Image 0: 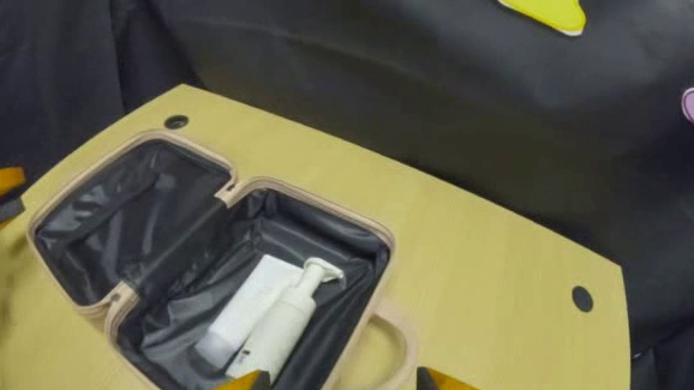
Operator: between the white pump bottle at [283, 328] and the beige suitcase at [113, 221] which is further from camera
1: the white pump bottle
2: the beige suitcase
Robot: 2: the beige suitcase
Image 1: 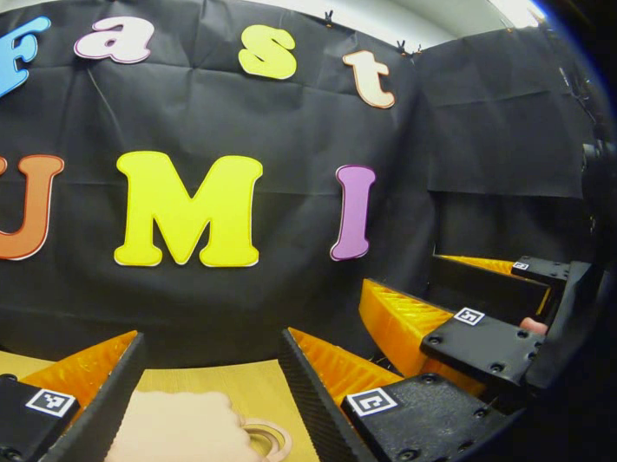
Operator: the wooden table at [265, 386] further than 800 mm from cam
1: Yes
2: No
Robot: 2: No
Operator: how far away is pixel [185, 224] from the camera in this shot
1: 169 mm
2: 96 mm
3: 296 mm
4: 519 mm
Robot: 4: 519 mm
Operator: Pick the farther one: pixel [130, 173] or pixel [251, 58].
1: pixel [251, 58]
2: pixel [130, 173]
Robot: 1: pixel [251, 58]
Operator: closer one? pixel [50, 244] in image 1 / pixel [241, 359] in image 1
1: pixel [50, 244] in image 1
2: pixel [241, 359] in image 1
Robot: 1: pixel [50, 244] in image 1
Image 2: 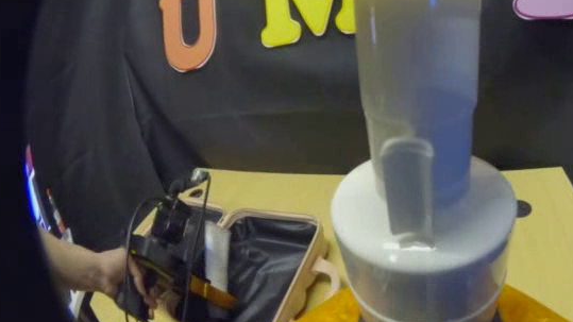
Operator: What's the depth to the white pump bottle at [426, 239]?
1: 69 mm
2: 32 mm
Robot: 1: 69 mm
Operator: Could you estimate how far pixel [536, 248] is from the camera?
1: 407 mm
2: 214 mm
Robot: 1: 407 mm
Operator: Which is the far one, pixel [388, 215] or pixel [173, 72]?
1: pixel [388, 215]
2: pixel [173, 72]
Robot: 2: pixel [173, 72]
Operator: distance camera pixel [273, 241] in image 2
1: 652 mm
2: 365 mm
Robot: 1: 652 mm
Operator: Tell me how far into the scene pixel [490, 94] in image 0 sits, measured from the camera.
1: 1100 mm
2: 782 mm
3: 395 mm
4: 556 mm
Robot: 4: 556 mm
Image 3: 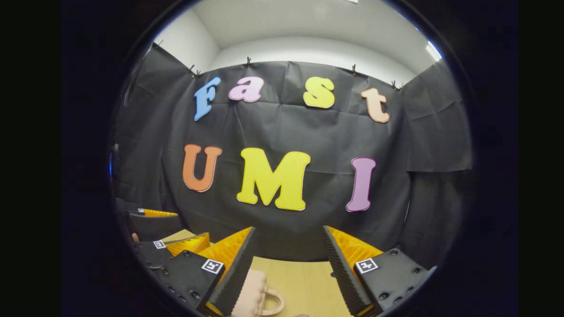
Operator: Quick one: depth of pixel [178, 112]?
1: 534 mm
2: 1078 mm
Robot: 2: 1078 mm
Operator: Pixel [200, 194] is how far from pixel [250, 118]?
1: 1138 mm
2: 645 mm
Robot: 2: 645 mm
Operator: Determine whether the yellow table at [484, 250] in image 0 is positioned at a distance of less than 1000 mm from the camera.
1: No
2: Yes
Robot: 2: Yes
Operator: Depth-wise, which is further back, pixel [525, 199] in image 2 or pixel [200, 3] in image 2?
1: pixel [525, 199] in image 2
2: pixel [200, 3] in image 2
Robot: 2: pixel [200, 3] in image 2
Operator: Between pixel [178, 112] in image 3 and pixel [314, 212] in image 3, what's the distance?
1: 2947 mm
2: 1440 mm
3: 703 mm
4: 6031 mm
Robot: 2: 1440 mm
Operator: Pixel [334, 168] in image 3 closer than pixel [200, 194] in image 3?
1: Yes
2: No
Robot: 1: Yes
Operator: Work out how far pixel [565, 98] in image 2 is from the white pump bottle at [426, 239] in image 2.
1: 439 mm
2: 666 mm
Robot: 2: 666 mm
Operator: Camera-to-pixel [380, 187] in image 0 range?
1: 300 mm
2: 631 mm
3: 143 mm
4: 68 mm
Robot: 2: 631 mm
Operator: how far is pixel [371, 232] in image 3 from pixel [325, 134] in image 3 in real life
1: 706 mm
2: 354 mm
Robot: 1: 706 mm
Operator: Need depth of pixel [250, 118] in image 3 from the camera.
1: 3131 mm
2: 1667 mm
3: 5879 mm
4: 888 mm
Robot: 4: 888 mm
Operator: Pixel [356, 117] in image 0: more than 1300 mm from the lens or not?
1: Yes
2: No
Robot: 2: No
